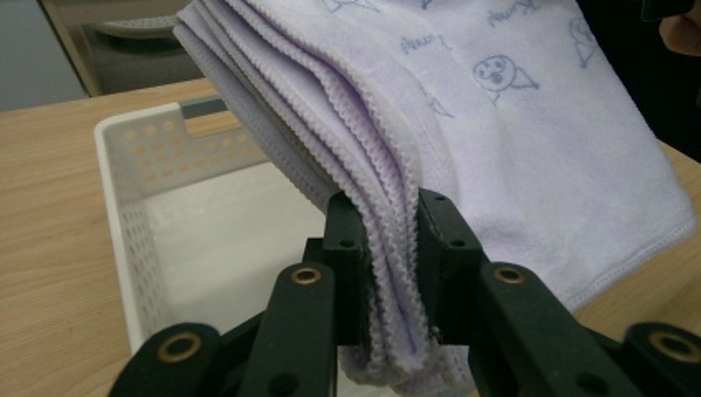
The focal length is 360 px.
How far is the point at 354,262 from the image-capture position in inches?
2.96

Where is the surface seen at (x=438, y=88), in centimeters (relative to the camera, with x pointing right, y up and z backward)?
(3.3, 4.2, -13.5)

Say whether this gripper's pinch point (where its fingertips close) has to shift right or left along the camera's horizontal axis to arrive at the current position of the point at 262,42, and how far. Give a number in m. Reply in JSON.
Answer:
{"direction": "left", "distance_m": 0.035}

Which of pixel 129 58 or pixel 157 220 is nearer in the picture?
pixel 157 220

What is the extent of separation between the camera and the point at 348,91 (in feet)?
0.318

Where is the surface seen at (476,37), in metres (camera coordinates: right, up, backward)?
(0.057, 0.073, -0.162)

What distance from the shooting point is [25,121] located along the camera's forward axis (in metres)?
0.396

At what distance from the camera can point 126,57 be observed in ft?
5.197

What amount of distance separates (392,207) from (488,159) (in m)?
0.049

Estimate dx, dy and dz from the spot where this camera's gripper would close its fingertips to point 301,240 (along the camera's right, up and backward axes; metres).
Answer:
(-0.054, -0.030, -0.210)

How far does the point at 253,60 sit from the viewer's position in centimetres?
9.6

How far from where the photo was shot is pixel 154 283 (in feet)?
0.832

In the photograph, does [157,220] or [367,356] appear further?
[157,220]

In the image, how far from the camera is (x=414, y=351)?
87 mm

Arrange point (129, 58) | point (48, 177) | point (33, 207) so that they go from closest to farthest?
point (33, 207) → point (48, 177) → point (129, 58)

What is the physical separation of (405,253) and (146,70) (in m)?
1.781

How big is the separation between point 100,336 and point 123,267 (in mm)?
93

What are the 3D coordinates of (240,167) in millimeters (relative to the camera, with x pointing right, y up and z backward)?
(-115, 32, -374)

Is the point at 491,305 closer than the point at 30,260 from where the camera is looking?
Yes

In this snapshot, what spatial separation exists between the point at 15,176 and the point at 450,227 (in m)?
0.434

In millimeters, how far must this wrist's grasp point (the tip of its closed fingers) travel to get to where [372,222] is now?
24

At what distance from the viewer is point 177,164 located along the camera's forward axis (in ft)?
1.097

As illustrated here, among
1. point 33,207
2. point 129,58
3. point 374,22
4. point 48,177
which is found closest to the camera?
point 374,22

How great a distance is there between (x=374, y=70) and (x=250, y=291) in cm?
22.6

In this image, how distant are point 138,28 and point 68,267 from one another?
66.30 inches

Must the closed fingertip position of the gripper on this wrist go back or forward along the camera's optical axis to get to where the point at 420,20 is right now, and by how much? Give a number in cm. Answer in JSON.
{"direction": "forward", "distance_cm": 4.6}

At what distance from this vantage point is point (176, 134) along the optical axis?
1.041 ft
